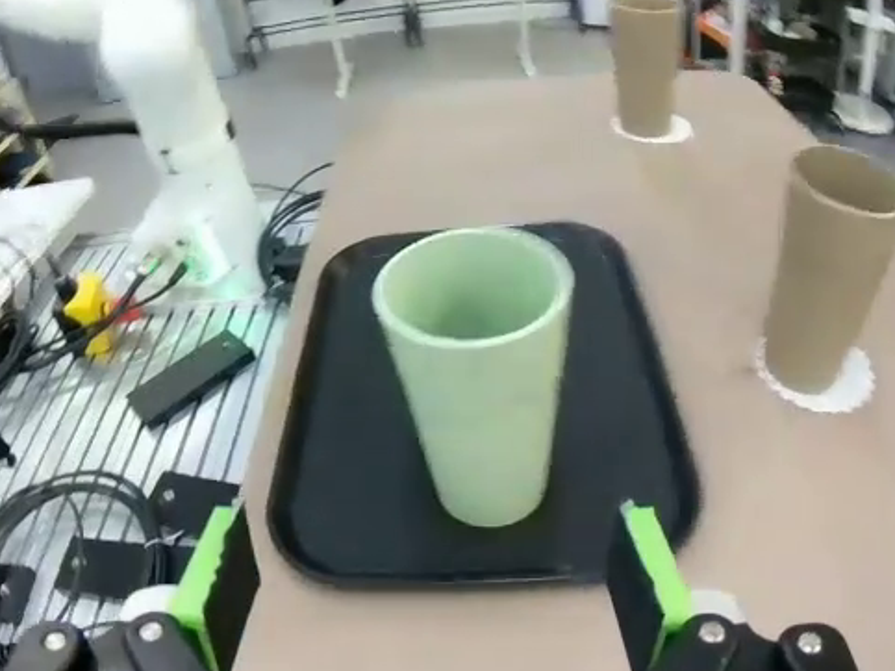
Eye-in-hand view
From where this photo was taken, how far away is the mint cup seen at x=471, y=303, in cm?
Somewhere near 34.4 centimeters.

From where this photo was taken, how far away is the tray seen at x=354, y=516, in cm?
Somewhere near 40.3 centimeters.

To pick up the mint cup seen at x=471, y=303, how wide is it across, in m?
My estimate is 0.079 meters.

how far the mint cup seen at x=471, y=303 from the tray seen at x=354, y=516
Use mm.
roughly 156 millimeters

